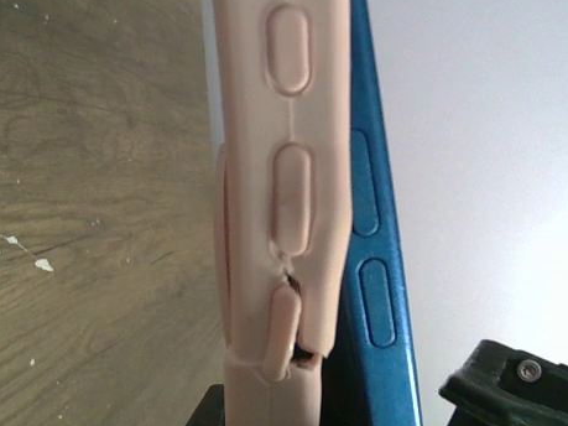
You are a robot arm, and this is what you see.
### Quick one: pixel <479, 332> or the phone case at <274, 119>, which is farther out from the camera?
pixel <479, 332>

### Find the distance between pixel <438, 414> and the camera. In cm, please.
78.5

### Tell me how far it is between pixel <524, 190> and the phone case at <274, 119>. In cm, please.
75.7

### So how far away from us is pixel <30, 17> in this picture, in cm?
34.4

### i need the depth for pixel <524, 190>
In cm, please.
72.2

### pixel <30, 138> further than 61 cm from cam
Write 1 for yes and 0 for no.
0

### Pixel <404, 55> and pixel <139, 34>: which is further from the camera?
pixel <404, 55>

### Based on this photo, what's the distance between pixel <479, 332> and pixel <139, 34>, in cm?
63.8

